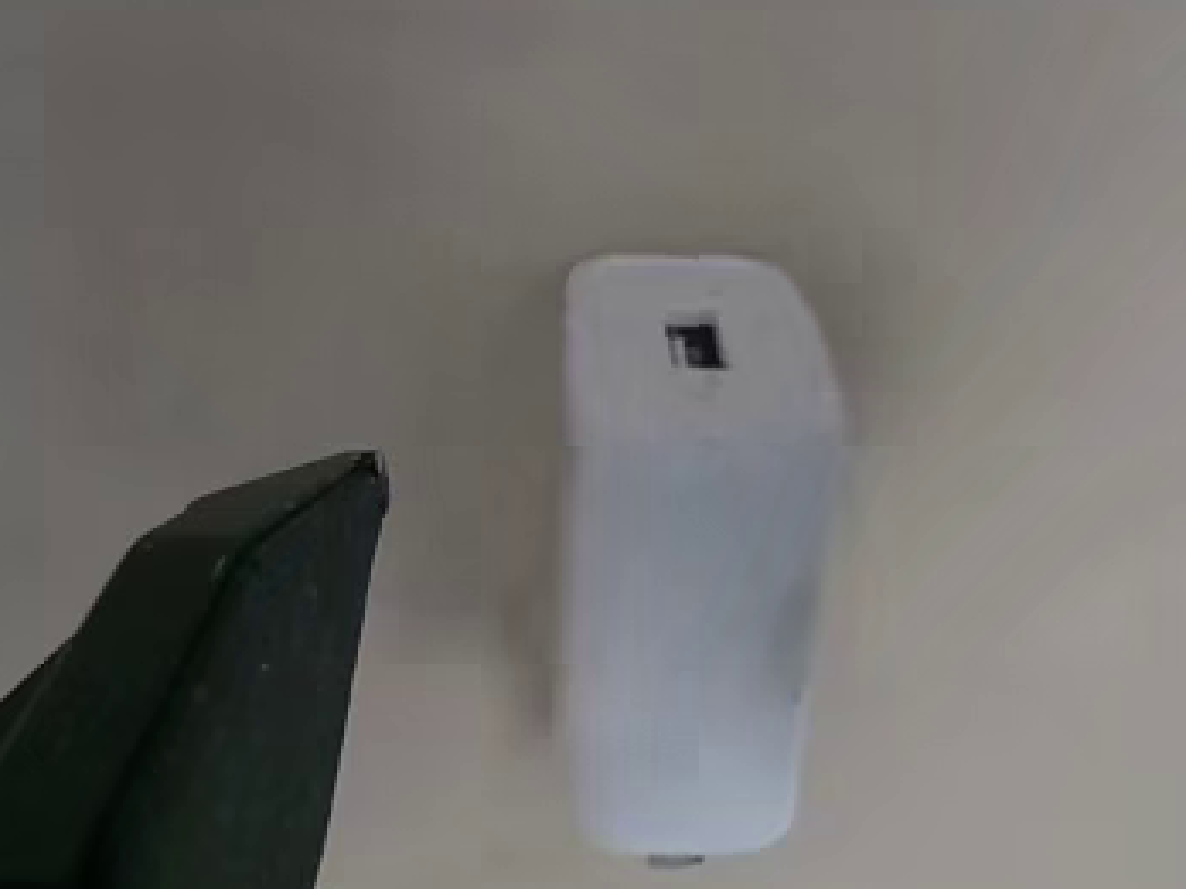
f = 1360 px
Query: Looking at the white charger at (696, 560), how wide is it, in inches? Just the number.
Result: 0.8
Query: Give an estimate of the overall length of the white charger at (696, 560). (Unit: inches) Just the number.
Result: 2.2
Query: depth of the white charger at (696, 560)
(Unit: inches) Just the number.
Result: 4.2
